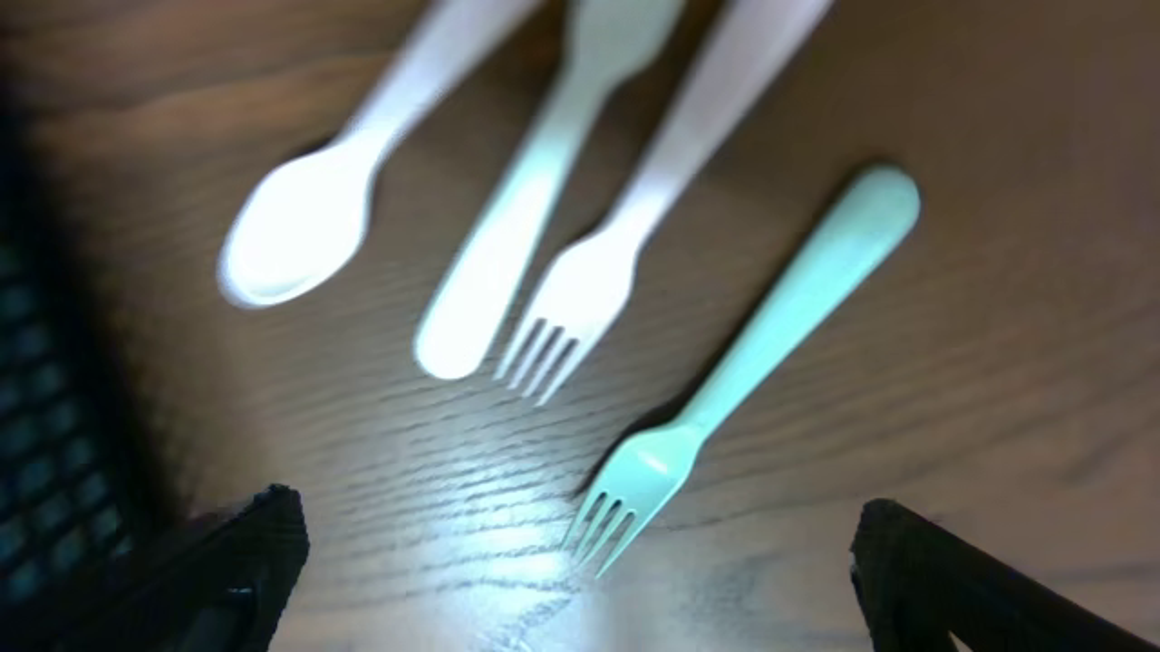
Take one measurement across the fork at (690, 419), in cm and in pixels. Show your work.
True span ≈ 16.5 cm
Endpoints: (574, 551), (907, 178)
Apparent span = √((907 − 574)² + (551 − 178)²) = 500 px
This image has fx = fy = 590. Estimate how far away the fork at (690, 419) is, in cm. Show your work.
Depth = focal length × true span / apparent span = 590 × 16.5 / 500 = 19.5 cm
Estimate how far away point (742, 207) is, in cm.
18.5
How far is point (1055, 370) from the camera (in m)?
0.194
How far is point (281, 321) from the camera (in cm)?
19.5
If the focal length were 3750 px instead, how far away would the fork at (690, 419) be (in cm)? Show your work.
Depth = focal length × true span / apparent span = 3750 × 16.5 / 500 = 123.8 cm
